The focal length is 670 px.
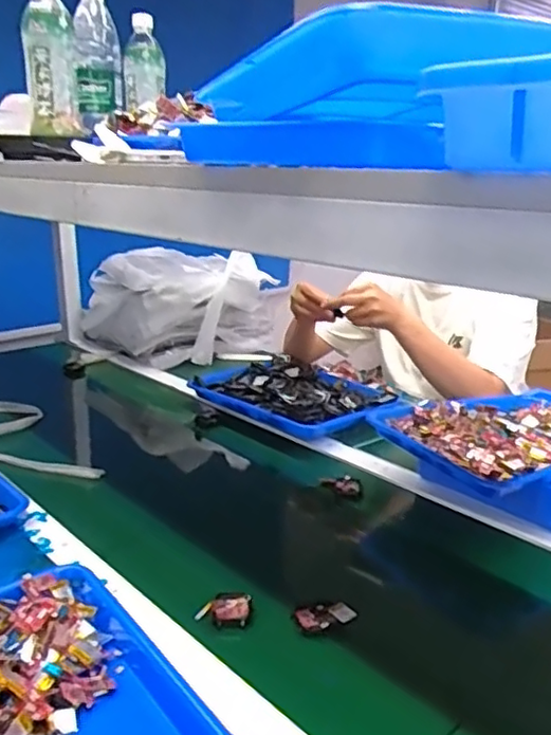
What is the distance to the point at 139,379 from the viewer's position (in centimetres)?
146.3

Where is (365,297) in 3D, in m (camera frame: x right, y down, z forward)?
(0.143, -0.110, 1.058)

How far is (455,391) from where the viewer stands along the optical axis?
1.095m

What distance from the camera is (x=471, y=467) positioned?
0.758 meters

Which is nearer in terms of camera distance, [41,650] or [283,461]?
[41,650]

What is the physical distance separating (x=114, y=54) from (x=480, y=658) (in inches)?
35.83

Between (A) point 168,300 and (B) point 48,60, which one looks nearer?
(B) point 48,60

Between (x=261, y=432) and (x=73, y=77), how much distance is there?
0.561m

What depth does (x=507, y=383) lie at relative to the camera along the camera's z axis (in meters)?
1.156

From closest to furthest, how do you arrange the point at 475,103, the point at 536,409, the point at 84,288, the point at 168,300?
the point at 475,103, the point at 536,409, the point at 168,300, the point at 84,288

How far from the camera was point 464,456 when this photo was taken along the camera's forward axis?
769 millimetres

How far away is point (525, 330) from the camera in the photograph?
1.180 meters

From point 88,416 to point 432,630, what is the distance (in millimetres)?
1000

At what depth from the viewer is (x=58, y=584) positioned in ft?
2.104

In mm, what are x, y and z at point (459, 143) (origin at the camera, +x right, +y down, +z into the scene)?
(84, -102, 305)

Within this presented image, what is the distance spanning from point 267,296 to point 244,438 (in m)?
0.493

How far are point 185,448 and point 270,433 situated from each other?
414 mm

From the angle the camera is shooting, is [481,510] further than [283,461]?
No

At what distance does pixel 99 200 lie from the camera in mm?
590

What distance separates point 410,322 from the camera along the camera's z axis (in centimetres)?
107.4

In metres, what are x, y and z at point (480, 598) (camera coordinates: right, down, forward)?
(0.268, 0.301, 0.863)

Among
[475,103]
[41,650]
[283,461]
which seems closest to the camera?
[475,103]

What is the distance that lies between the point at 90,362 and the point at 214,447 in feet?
1.070
